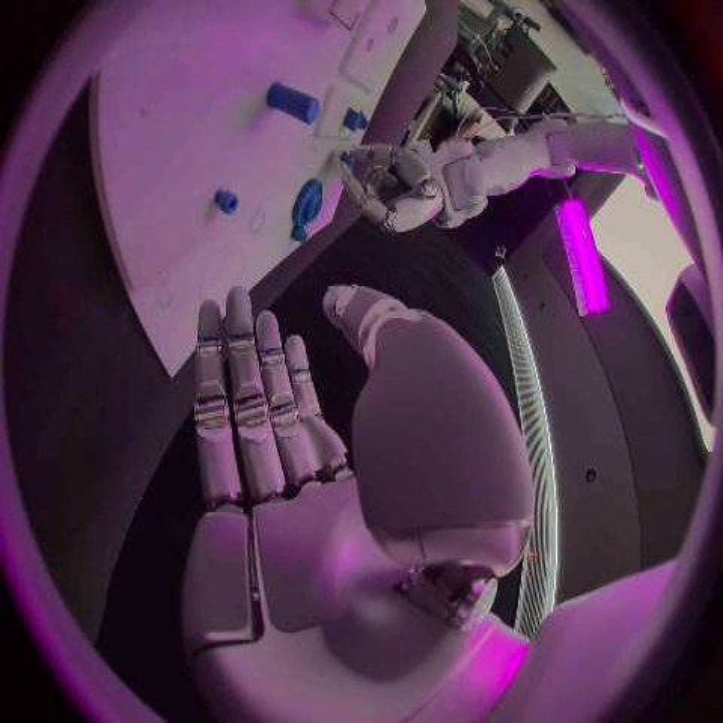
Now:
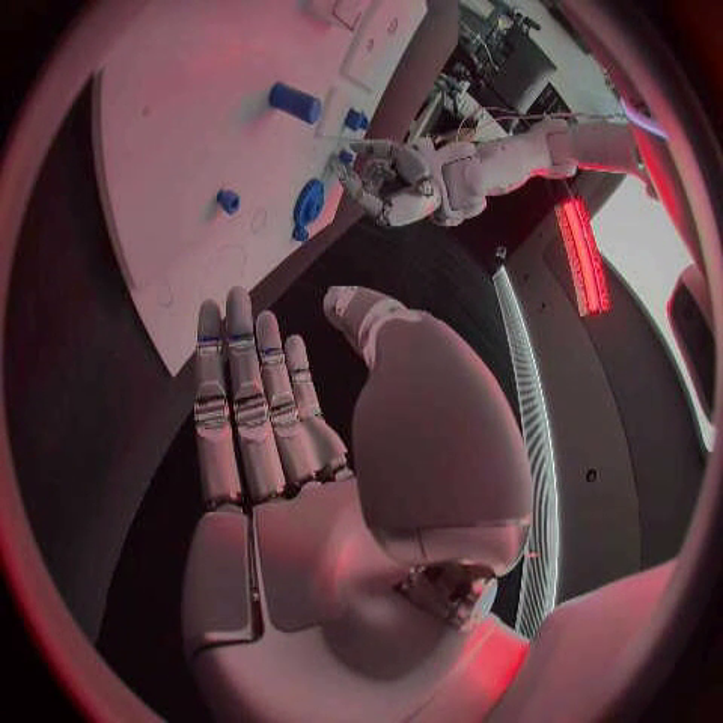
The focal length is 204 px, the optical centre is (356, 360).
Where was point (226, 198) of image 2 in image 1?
[224, 198]
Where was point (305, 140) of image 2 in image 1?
[303, 140]
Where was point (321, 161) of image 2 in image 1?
[320, 161]
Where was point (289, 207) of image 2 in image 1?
[288, 206]
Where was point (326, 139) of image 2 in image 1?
[324, 139]
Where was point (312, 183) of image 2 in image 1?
[310, 182]
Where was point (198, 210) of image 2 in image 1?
[196, 210]
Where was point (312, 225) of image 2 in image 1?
[311, 224]
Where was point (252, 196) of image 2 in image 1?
[251, 196]
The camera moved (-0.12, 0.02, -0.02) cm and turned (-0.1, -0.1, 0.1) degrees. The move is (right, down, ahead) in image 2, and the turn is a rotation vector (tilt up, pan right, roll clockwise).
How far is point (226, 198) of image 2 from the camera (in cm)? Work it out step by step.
Same point in image 1: (224, 198)
Lens distortion: too large to triangulate
Depth ≈ 11.2 cm
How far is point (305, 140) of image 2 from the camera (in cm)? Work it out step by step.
Same point in image 1: (303, 140)
Lens distortion: too large to triangulate
Depth ≈ 17.1 cm
